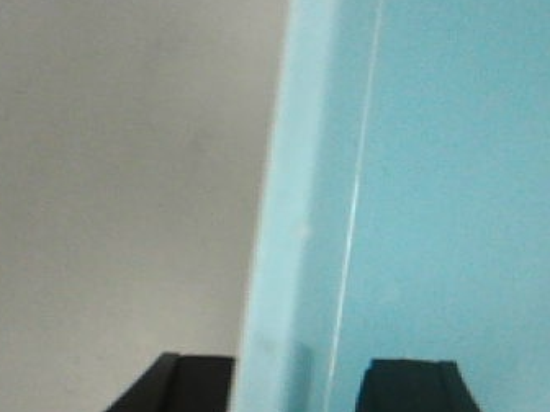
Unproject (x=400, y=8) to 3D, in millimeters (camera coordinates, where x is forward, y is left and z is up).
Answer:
(203, -31, 49)

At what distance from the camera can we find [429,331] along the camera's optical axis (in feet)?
0.682

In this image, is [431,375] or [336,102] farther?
[336,102]

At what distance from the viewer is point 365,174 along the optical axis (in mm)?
207

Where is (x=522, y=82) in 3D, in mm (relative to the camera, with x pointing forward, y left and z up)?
(199, -61, 30)

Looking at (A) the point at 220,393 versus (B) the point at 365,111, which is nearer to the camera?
(A) the point at 220,393

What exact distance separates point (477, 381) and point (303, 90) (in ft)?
0.309

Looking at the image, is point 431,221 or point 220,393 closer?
point 220,393

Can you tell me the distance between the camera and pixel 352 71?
20.5 cm

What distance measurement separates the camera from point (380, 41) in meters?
0.204

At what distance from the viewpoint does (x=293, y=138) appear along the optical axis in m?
0.232

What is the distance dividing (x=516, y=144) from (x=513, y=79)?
0.016 m

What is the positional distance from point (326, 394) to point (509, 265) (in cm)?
5.8

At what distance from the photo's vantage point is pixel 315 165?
0.673ft

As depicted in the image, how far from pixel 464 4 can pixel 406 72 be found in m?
0.021

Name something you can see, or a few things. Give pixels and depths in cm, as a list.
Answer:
- blue box (302,213): 21.7 cm

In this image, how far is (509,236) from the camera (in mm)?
203

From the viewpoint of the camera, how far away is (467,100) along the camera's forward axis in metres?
0.202
